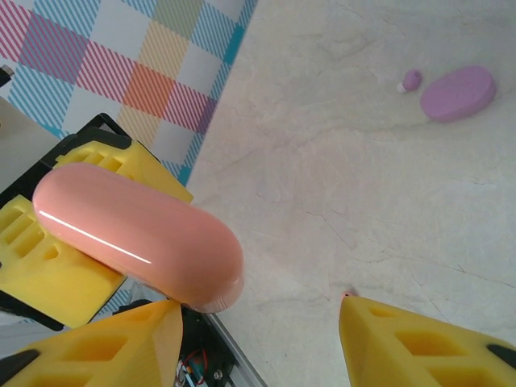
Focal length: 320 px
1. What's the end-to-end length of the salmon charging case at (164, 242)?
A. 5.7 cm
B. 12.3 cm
A. 5.7 cm
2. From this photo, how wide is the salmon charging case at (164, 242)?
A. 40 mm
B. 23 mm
B. 23 mm
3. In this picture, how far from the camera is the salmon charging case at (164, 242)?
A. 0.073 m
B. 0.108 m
A. 0.073 m
